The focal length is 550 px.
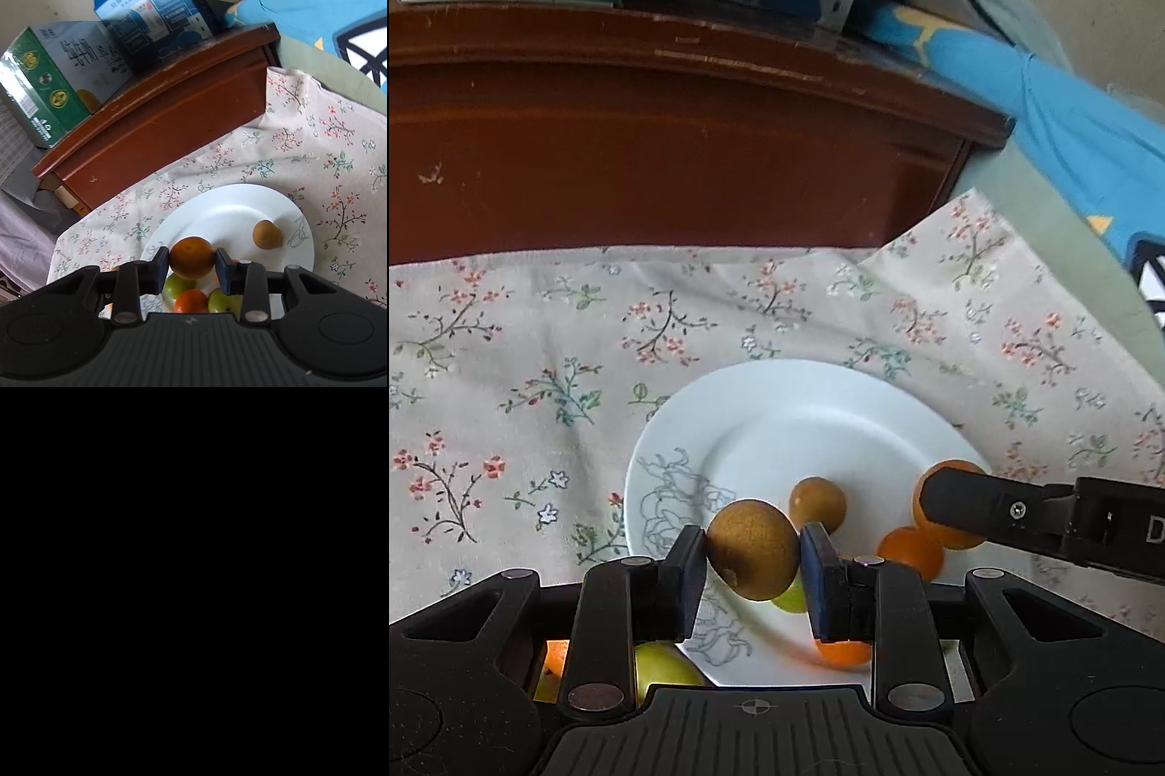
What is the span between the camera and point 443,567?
7.02 inches

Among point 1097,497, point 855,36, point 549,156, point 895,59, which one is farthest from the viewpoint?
point 855,36

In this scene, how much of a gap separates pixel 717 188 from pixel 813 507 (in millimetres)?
216

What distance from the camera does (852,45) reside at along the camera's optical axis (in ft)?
1.235

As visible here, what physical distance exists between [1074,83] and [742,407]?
13.85 inches

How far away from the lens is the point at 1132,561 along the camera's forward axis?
0.099 m

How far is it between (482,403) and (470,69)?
0.559 ft

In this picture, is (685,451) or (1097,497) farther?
(685,451)

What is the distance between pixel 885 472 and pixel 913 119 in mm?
236

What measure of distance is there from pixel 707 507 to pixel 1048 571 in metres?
0.195

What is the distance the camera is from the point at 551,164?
0.895 ft

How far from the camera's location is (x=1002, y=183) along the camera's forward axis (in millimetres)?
393

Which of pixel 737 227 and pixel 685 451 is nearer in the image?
pixel 685 451

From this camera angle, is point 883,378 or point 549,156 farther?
point 883,378

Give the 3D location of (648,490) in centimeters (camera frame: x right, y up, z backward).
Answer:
(-5.4, -4.2, -22.1)

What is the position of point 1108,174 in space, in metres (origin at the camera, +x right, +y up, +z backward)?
(0.231, 0.150, -0.310)

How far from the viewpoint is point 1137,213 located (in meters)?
0.296

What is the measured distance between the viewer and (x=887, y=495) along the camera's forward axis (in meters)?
0.275

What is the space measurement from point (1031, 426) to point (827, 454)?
176 mm

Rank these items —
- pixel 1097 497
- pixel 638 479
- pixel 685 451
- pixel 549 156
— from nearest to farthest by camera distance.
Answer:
1. pixel 1097 497
2. pixel 638 479
3. pixel 685 451
4. pixel 549 156

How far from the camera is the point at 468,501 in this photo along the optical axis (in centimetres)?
20.1

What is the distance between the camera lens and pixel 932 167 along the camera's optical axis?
395 mm

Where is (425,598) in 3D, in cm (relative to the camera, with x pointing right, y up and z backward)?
(-13.4, -8.0, -16.7)
